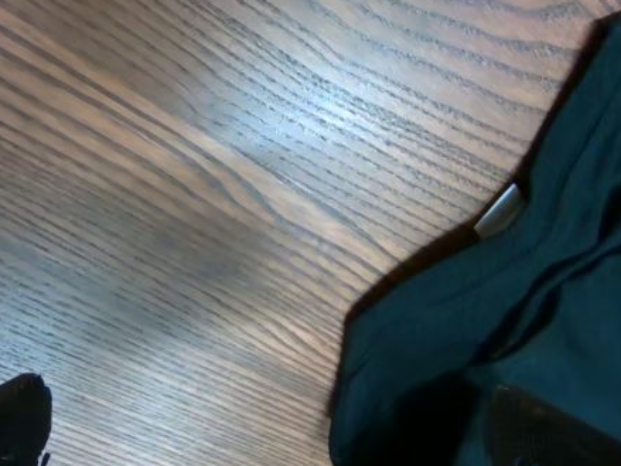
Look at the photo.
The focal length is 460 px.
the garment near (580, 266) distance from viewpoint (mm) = 228
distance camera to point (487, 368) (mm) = 231
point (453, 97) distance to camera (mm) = 192
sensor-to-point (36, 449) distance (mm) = 86
